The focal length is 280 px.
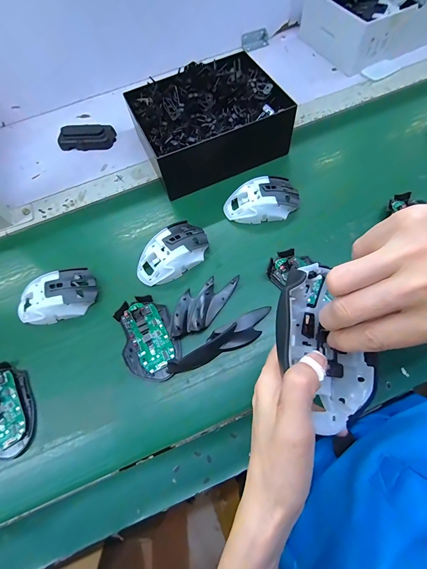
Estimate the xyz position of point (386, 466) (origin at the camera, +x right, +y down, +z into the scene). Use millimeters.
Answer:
(144, 151, 233)

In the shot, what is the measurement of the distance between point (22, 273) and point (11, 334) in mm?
100

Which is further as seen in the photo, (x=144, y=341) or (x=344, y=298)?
(x=144, y=341)

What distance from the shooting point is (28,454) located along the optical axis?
0.335 meters

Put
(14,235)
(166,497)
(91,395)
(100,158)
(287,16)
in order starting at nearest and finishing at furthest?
1. (166,497)
2. (91,395)
3. (14,235)
4. (100,158)
5. (287,16)

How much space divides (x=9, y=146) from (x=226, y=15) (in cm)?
59.1

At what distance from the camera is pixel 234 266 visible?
0.417m

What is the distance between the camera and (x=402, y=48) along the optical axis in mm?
553

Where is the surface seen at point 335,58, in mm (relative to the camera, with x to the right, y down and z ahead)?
(255, -471, 586)

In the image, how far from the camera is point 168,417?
34.4 centimetres

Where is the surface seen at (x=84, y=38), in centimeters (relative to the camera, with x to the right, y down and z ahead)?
(-33.8, -64.4, 73.6)

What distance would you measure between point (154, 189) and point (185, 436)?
389 millimetres

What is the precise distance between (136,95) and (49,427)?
1.703 feet

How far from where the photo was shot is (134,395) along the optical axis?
35.4cm

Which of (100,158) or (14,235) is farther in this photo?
(100,158)

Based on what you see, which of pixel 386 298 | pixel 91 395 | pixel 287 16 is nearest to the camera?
pixel 386 298

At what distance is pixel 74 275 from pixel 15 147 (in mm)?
354

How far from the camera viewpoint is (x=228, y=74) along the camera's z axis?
1.503 feet

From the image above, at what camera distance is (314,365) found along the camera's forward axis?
6.87 inches

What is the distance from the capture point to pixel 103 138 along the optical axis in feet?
1.757

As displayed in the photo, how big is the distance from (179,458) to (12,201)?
19.81 inches

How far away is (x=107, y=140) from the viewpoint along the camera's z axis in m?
0.534
